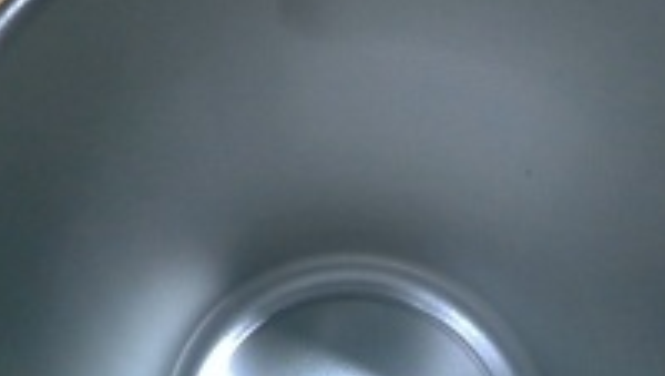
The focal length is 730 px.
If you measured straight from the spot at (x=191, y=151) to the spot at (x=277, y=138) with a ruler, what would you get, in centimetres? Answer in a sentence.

The spot at (x=277, y=138) lies at a distance from the spot at (x=191, y=151) of about 1.5 centimeters.

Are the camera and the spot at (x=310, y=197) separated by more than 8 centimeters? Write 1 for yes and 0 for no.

1

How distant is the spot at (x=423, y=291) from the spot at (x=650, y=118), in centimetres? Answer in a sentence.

In the real scene, the spot at (x=650, y=118) and the spot at (x=423, y=291) are separated by 5.4 centimeters, point to point.

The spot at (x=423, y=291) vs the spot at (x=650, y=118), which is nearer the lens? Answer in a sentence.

Measured from the camera, the closer of the spot at (x=423, y=291) and the spot at (x=650, y=118) is the spot at (x=650, y=118).

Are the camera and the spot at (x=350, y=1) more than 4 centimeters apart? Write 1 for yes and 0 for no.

1

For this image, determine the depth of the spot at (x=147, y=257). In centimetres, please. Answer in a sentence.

Looking through the camera, the spot at (x=147, y=257) is about 10.2 centimeters away.

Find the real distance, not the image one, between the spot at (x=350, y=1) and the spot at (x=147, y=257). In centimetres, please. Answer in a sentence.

The segment joining the spot at (x=350, y=1) and the spot at (x=147, y=257) has a length of 4.6 centimeters.

